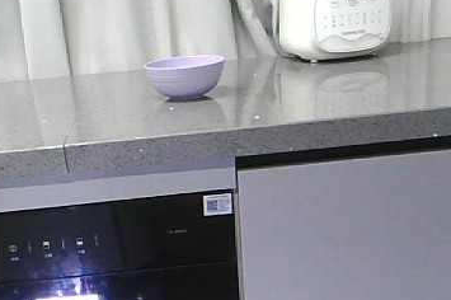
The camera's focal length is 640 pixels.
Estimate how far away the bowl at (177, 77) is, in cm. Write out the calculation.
Physical span ≈ 11.3 cm
Edges: (150, 80), (219, 74)
Span in the image = √((219 − 150)² + (80 − 74)²) = 69 px
Depth = focal length × physical span / span in the image = 640 × 11.3 / 69 = 104.8 cm
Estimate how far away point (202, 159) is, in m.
0.856
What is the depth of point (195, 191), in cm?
88.7
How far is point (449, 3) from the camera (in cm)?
142.3
